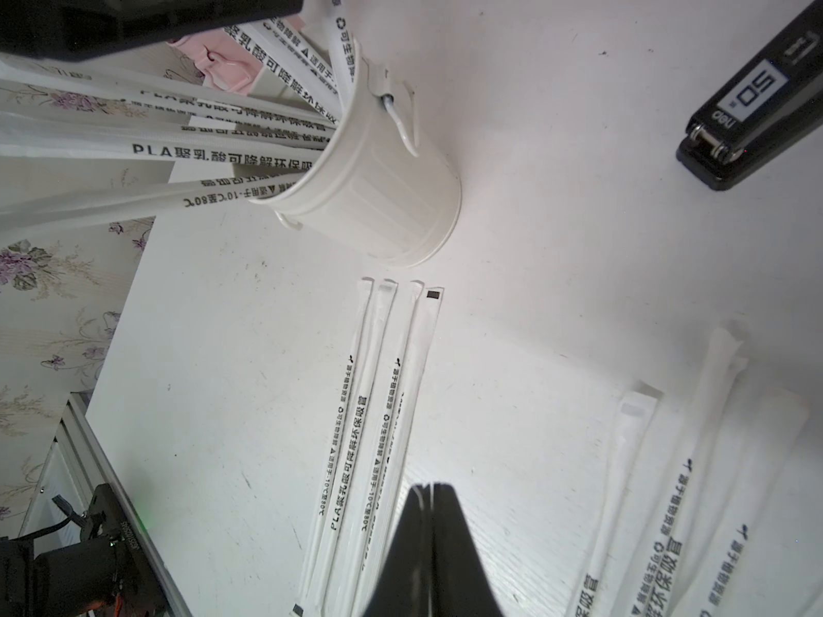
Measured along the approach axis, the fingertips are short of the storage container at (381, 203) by 5 inches.
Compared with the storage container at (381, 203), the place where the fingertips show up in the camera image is lower.
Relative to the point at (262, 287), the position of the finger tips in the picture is lower.
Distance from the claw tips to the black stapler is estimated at 8 inches.
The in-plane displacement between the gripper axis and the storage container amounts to 1 inch to the left and 2 inches up.
